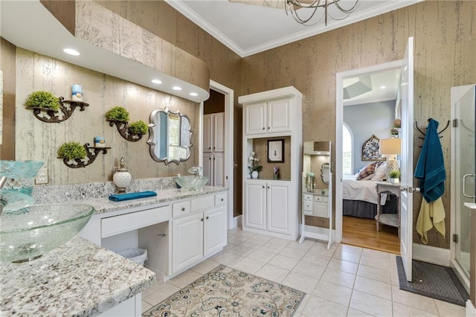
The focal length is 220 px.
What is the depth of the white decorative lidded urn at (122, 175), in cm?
226.0
